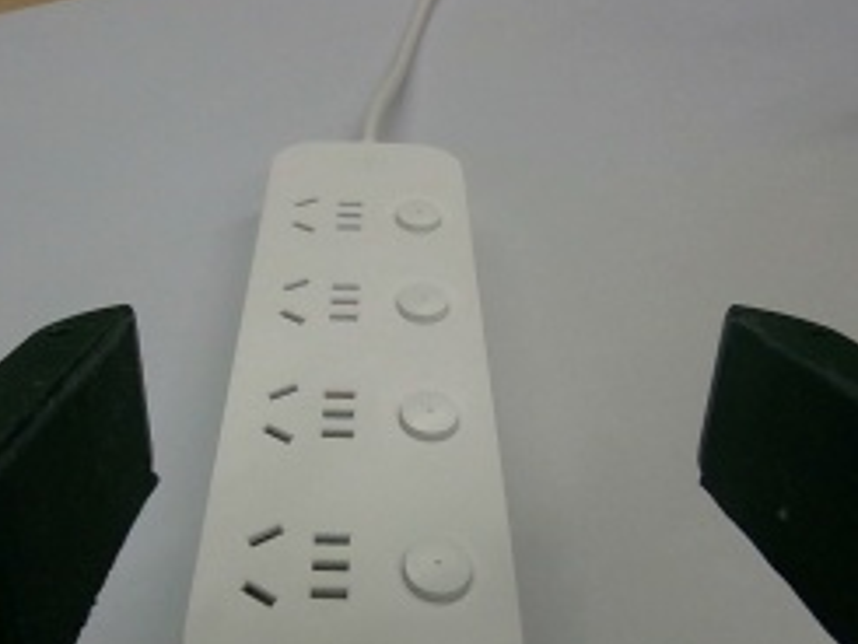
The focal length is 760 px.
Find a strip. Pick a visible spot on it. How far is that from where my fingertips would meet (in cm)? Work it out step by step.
Where the fingertips would meet: at (442, 398), depth: about 11.2 cm
Strip: at (358, 474), depth: about 17.9 cm
Ahead = object depth - fingertip depth = 17.9 - 11.2 = 6.7 cm
Right of the fingertips: about -1.4 cm
Down from the fingertips: about 1.9 cm
Straight-line distance = sqrt(ahead^2 + right^2 + down^2) = sqrt(6.7^2 + (-1.4)^2 + 1.9^2) = 7.1 cm
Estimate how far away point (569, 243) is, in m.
0.29
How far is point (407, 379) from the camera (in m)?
0.20
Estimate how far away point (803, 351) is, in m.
0.09
